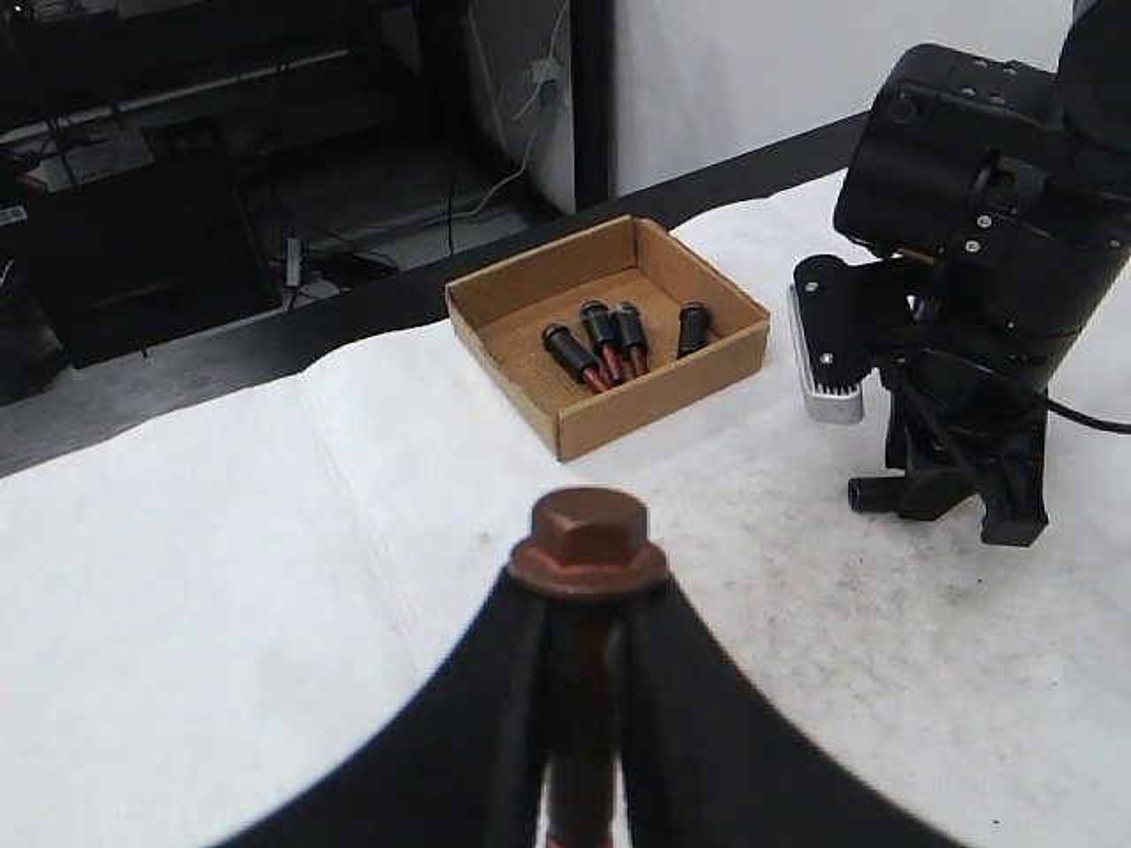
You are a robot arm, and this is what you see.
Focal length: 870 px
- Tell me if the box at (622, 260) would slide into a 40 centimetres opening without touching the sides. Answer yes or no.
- yes
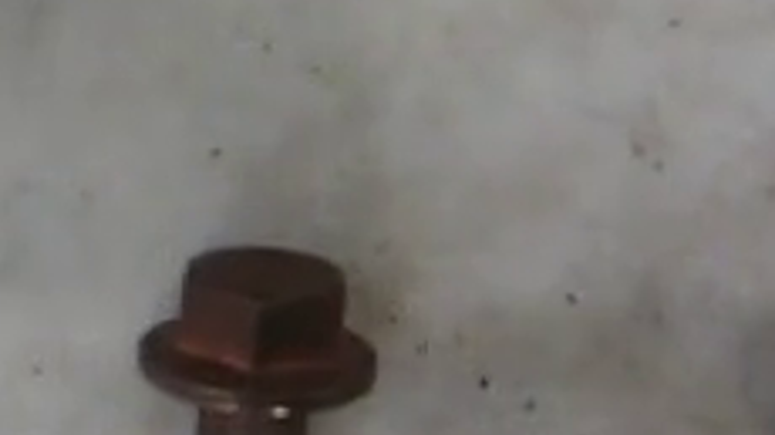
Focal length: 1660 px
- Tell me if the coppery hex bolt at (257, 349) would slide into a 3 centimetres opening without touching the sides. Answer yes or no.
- yes
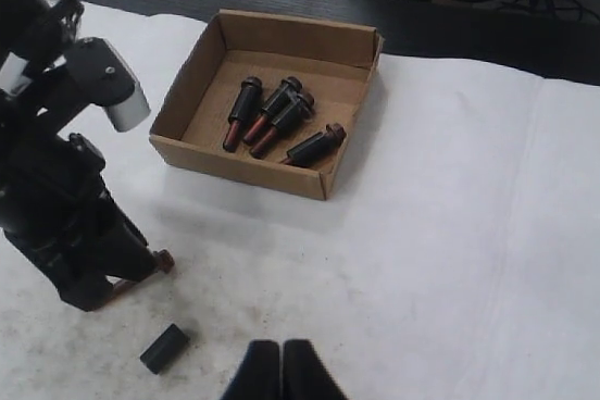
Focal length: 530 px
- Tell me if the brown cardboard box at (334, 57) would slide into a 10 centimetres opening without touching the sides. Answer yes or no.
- no
